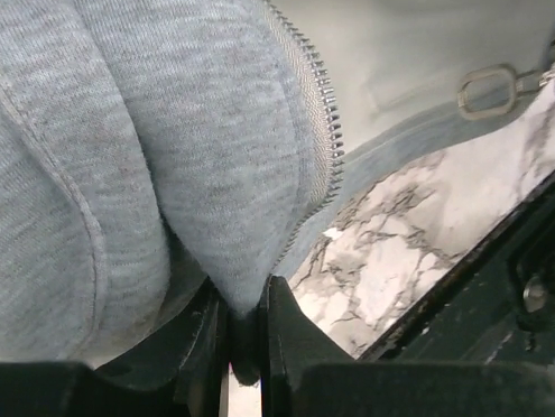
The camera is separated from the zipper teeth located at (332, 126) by 0.113 m.
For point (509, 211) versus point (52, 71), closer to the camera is point (52, 71).
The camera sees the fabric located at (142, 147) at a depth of 0.096 m.
